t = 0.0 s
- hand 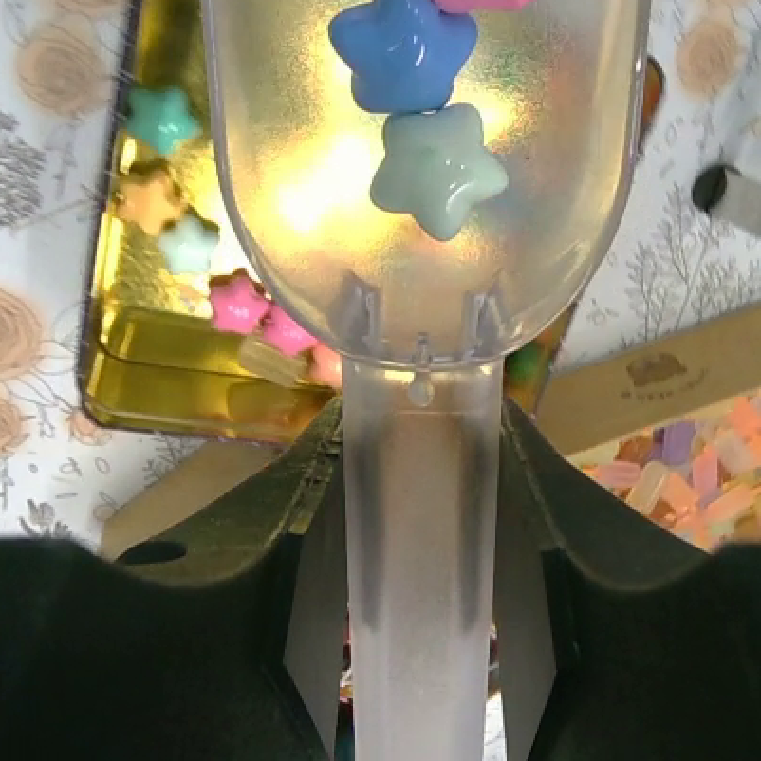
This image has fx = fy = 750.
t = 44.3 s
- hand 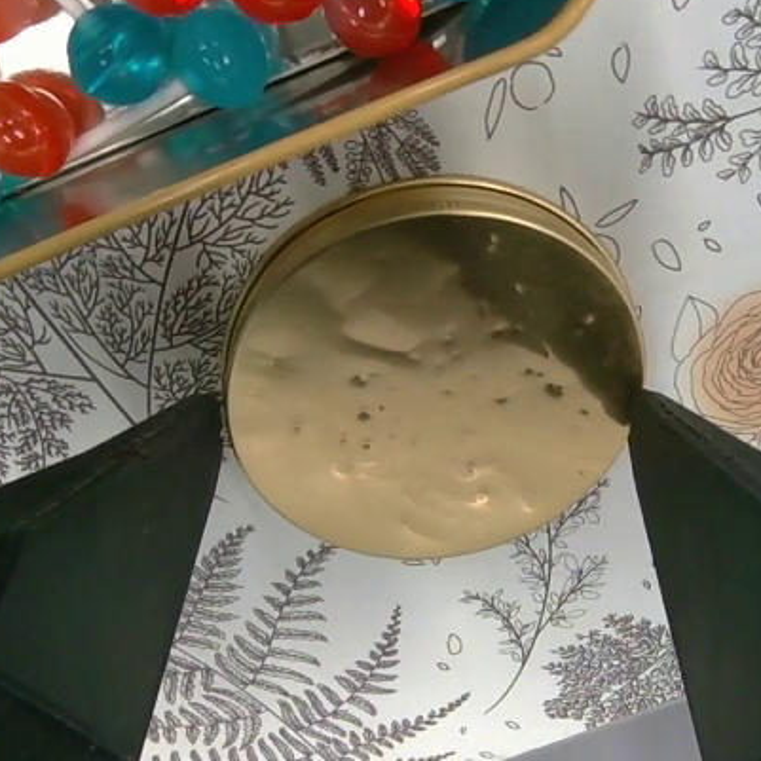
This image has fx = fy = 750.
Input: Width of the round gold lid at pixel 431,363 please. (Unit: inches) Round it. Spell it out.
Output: three inches
